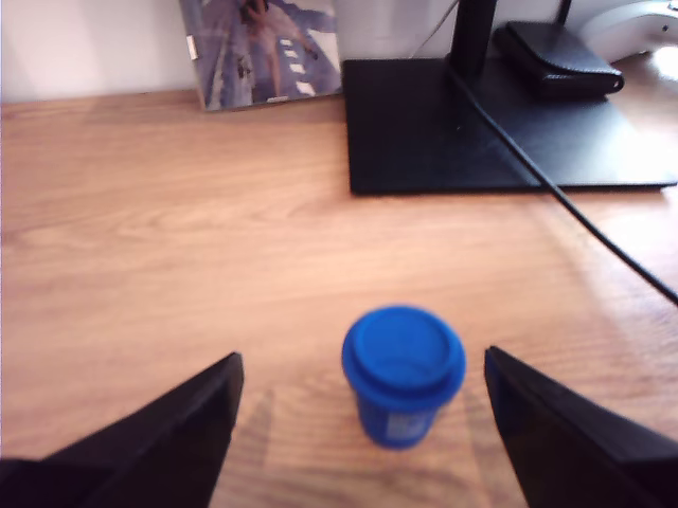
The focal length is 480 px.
Please tell me the depth of the spot at pixel (217, 86) as seen from the camera. (Unit: meters) Roughly is fine. The depth is 0.33 metres.
Is the spot at pixel (196, 467) less than 0.2 metres away from where the picture was taken? yep
From where the camera stands, is the upright blue coffee capsule or the spot at pixel (269, 75) closer? Answer "unknown" if you can't see it. Pretty sure it's the upright blue coffee capsule.
